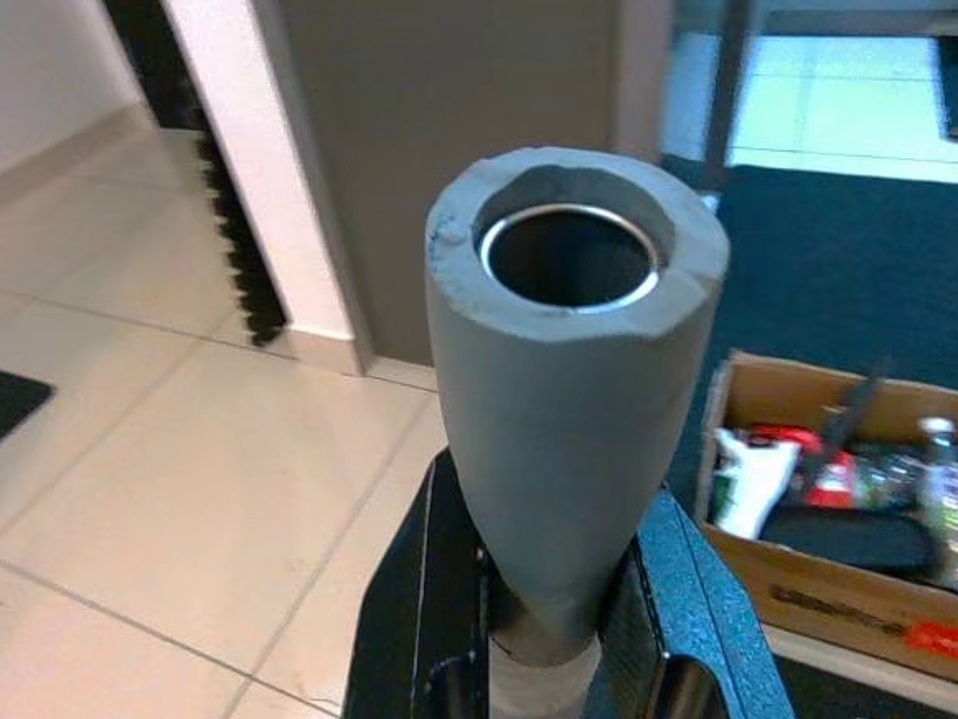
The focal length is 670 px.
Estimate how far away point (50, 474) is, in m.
1.12
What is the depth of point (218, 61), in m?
0.93
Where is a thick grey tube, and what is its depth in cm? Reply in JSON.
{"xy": [544, 495], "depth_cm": 6.4}
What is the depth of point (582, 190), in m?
0.07
